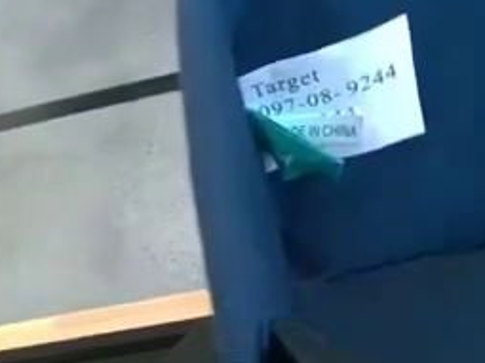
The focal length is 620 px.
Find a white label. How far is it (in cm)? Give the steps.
Position in the image: (333, 94)
Endpoints: (321, 49), (361, 154)
Span in the image = √((361 - 321)² + (154 - 49)²) = 112 px
Real span ≈ 3.8 cm
Distance = focal length × real span / span in the image = 620 × 3.8 / 112 = 21.0 cm
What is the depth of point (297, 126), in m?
0.199
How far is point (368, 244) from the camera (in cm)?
23.2
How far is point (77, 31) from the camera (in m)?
1.828
